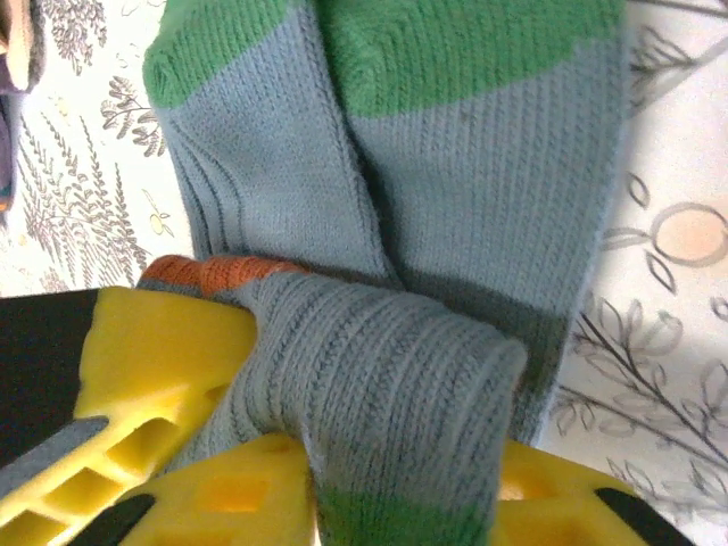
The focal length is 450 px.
I'd like the distance from the camera to the surface at [415, 197]. Use centimetres. Round it. -> 8
I'd like the distance from the camera to the surface at [374, 195]. Use centimetres. Round it. -> 9
I'd like the distance from the camera to the surface at [613, 124]. Use centimetres. Round it. -> 6
I'd like the distance from the camera to the surface at [51, 179]. Use centimetres. Round it. -> 22
I'd like the distance from the camera to the surface at [569, 462]. Use centimetres. Round it. -> 7
I'd like the distance from the camera to the surface at [637, 413]. Use centimetres. Round it. -> 8
I'd like the distance from the camera to the surface at [703, 421]. Use centimetres. Round it. -> 7
